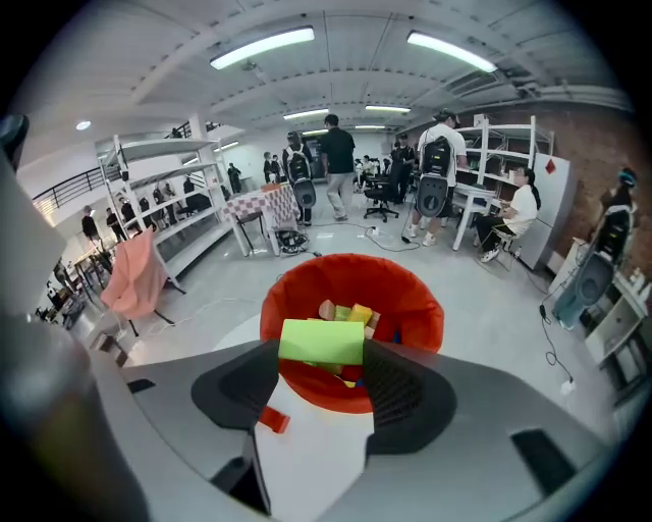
Q: Compute the depth of the spot at pixel (269, 206) in camera coordinates. Reply in plain English.
A: The spot at pixel (269, 206) sits about 149 cm away.
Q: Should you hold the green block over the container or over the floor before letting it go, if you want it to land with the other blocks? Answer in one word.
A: Container
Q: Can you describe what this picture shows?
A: A gripper holds a light green block at a red-orange container of colored blocks, in a large bright room with white shelves, tables and several people, some wearing backpack-like gear.
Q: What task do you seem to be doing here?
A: I seem to be moving colored blocks into or out of a red-orange container.
